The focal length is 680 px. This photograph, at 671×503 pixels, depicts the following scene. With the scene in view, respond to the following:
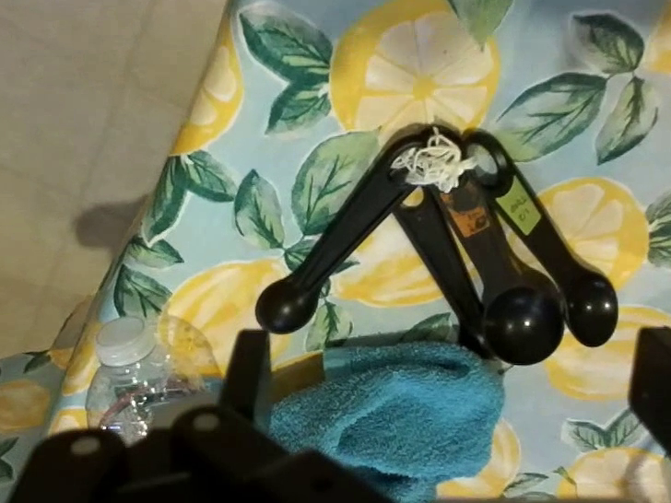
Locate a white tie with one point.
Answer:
(436,163)

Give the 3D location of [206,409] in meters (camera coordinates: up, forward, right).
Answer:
(-0.028, 0.117, -0.022)

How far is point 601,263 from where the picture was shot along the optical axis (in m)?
0.353

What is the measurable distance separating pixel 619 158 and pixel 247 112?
0.176 m

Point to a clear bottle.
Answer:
[126, 388]

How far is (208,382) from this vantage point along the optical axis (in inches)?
15.04

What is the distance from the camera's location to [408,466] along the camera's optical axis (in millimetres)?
360

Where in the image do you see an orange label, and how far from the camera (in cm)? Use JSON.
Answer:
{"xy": [468, 219], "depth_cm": 32.5}

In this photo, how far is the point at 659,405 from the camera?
5.78 inches

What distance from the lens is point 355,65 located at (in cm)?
29.6

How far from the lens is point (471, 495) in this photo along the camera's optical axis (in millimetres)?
445

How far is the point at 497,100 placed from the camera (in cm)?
30.5

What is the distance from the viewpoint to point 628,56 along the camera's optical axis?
298 mm

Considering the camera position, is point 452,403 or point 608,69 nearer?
point 608,69

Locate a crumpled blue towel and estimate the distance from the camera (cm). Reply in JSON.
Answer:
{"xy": [402, 412], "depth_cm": 36.0}

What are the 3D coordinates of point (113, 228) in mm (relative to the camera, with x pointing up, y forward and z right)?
(40, 1205, -396)

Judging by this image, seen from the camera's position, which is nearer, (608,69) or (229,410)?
(229,410)

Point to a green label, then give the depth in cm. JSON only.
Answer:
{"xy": [519, 205], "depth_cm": 32.2}

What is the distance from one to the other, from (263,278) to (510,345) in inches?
5.26

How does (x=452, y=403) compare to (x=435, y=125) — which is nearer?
(x=435, y=125)

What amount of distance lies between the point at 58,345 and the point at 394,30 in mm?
641

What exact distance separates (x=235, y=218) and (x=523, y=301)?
0.150m
